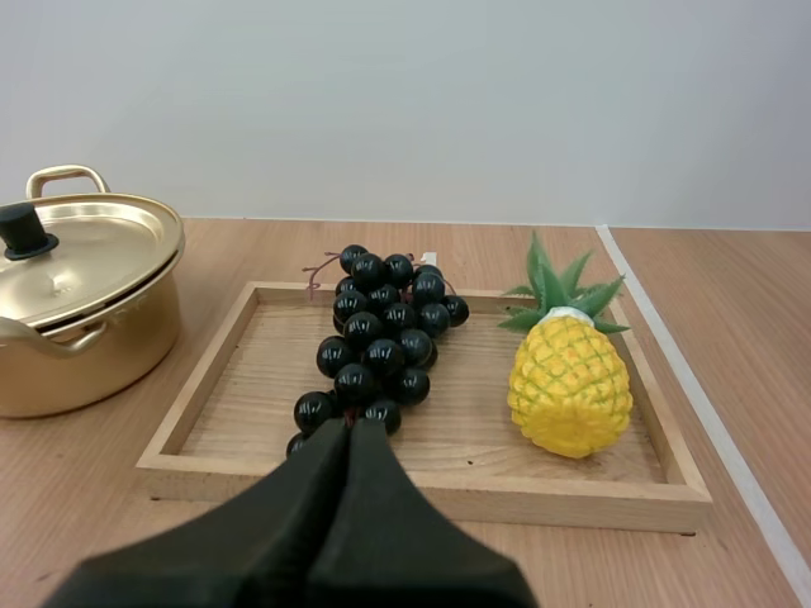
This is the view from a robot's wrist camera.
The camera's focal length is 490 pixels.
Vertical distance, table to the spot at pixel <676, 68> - 5.5 inches
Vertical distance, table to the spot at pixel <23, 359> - 2.2 inches
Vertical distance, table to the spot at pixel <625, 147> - 3.0 inches
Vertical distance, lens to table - 8.6 inches
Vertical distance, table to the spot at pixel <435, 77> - 5.2 inches
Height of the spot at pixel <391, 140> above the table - 3.1 inches
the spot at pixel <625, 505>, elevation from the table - 0.7 inches
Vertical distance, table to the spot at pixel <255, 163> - 2.2 inches
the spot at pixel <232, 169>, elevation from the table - 2.0 inches
